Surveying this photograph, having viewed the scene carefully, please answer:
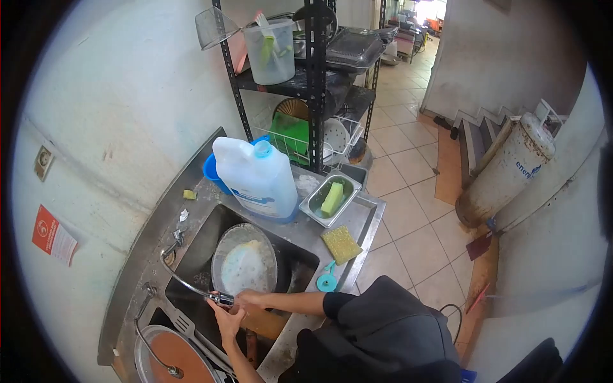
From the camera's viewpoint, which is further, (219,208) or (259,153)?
(219,208)

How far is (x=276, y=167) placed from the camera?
0.430m

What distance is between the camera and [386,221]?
4.798 feet

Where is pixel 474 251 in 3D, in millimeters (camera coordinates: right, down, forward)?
(1405, 512, 1222)

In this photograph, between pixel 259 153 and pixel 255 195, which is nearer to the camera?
pixel 259 153

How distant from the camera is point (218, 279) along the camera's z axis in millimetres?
740

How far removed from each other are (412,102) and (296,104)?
7.367ft

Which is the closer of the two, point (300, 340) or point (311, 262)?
point (300, 340)

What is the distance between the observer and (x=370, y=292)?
32.0cm

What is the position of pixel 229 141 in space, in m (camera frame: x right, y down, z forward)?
(-0.202, -0.122, 0.430)

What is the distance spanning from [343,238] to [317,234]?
0.087 meters

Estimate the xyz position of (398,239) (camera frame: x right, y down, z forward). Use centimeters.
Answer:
(65.8, 36.4, 140.0)

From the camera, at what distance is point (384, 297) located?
275mm

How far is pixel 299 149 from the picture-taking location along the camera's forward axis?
3.115ft

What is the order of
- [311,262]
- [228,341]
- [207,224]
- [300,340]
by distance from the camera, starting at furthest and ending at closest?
[311,262], [207,224], [228,341], [300,340]

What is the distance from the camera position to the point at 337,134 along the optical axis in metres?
0.928

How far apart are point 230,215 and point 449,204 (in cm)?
176.3

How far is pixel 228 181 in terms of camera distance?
0.479 meters

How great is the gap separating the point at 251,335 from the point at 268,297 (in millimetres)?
202

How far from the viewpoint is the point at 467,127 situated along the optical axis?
1752mm

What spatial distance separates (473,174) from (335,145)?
1.442 meters

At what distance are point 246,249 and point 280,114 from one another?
710 mm

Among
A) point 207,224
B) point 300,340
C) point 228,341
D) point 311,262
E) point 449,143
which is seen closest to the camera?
point 300,340
